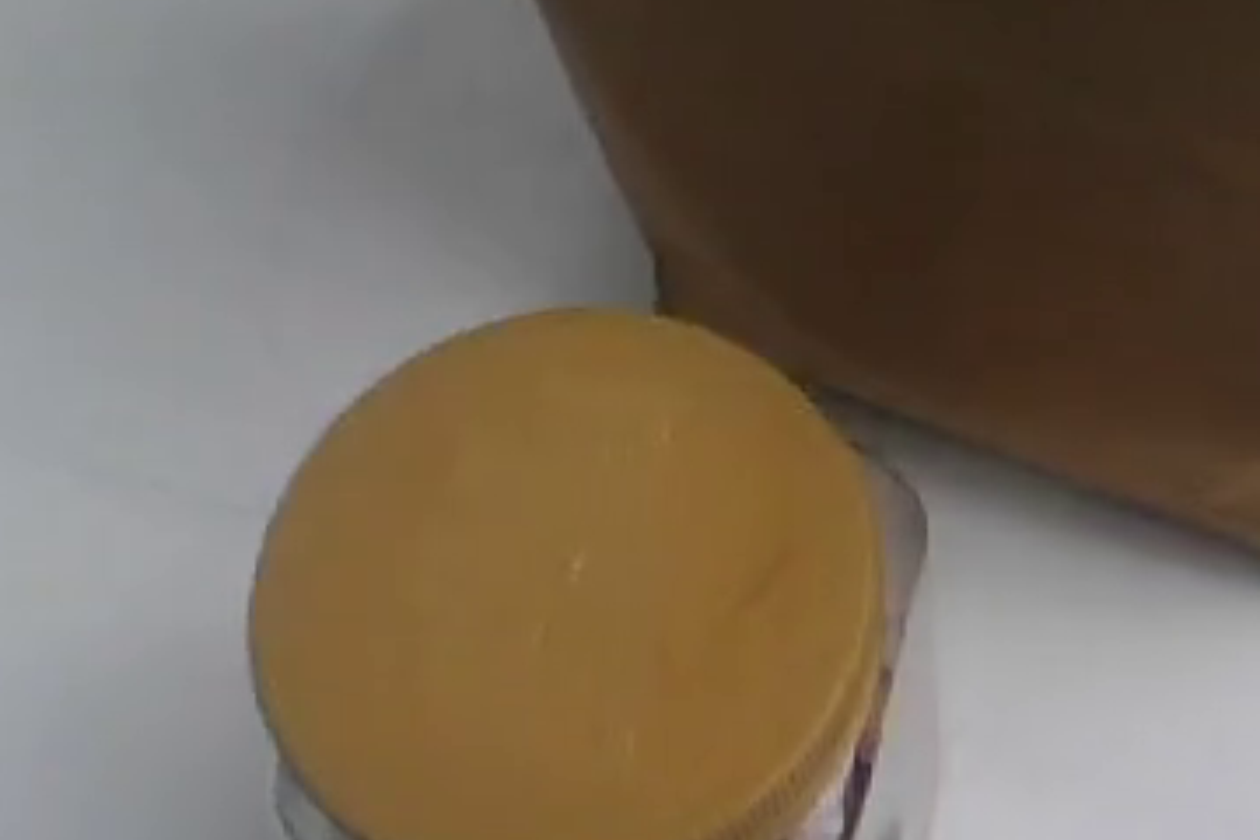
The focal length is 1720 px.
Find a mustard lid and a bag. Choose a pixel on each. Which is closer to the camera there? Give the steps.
Mustard lid: at (568, 614), depth ≈ 25.2 cm
Bag: at (1223, 183), depth ≈ 30.6 cm
Compare the depths: 25.2 < 30.6
Closer to the camera: mustard lid
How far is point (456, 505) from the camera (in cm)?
26.1
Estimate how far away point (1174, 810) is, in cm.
39.5
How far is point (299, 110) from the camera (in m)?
0.51
